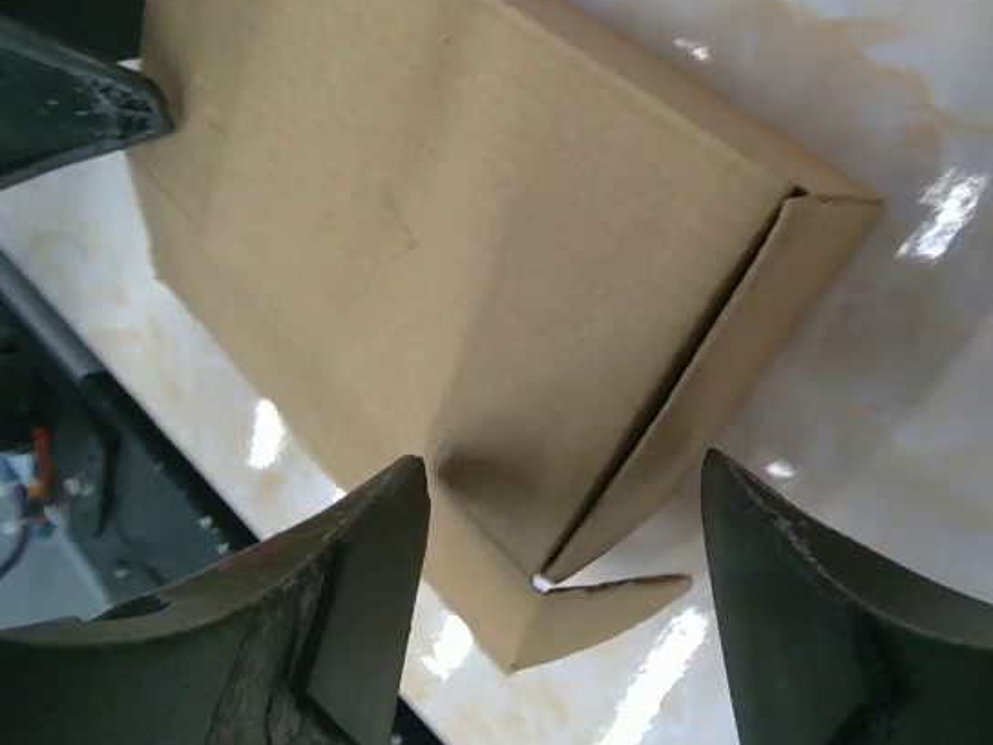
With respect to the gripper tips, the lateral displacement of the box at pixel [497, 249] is 0.013 m left.
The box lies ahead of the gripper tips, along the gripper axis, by 0.026 m.
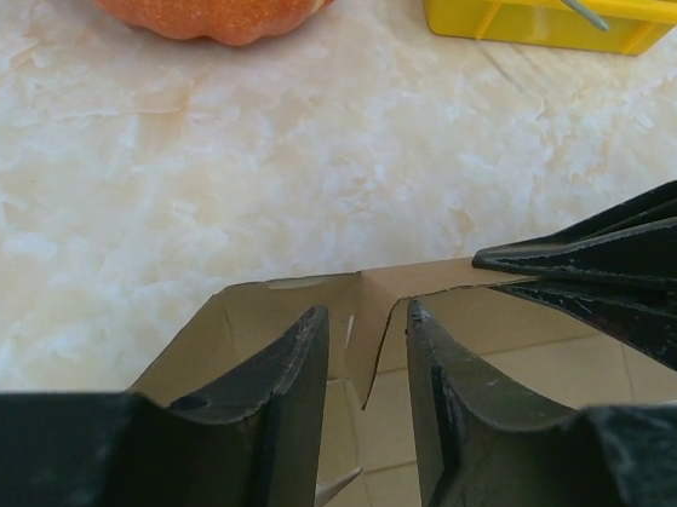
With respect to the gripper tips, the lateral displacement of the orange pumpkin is 0.076 m left.
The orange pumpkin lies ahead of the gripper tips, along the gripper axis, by 0.199 m.
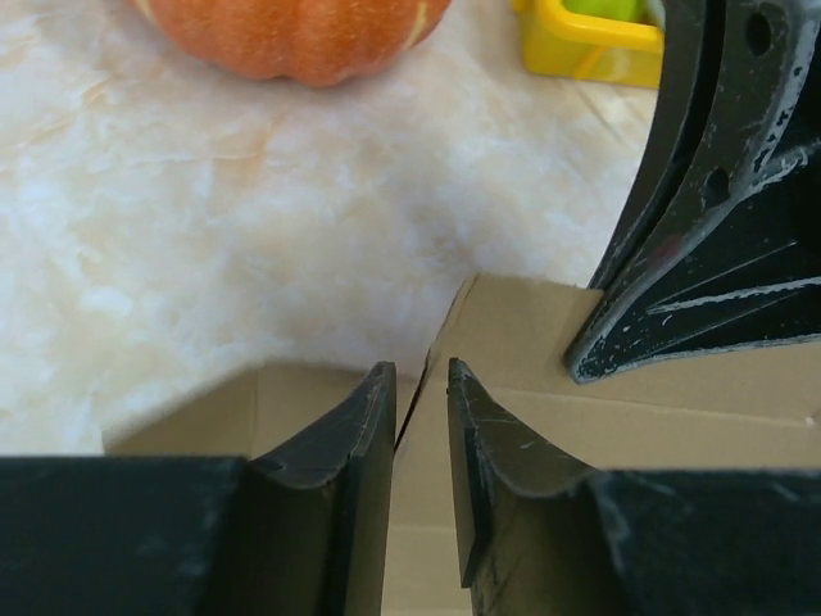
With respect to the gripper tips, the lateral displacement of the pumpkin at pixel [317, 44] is 0.055 m left.
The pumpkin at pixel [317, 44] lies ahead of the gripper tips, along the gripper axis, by 0.190 m.
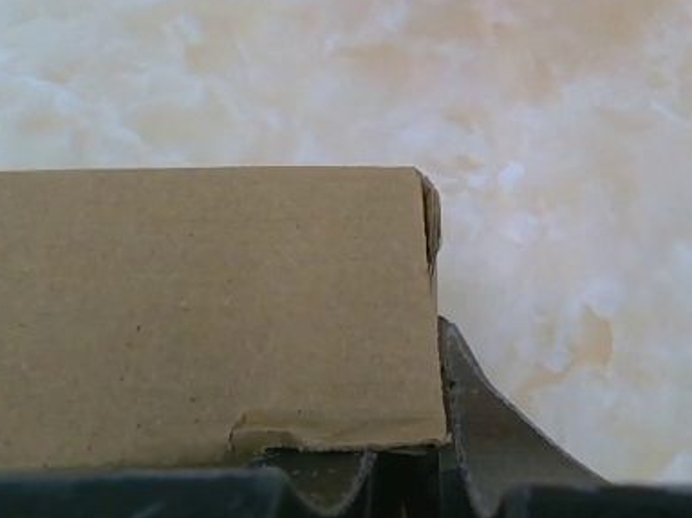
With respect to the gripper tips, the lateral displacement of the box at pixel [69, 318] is 0.048 m left.
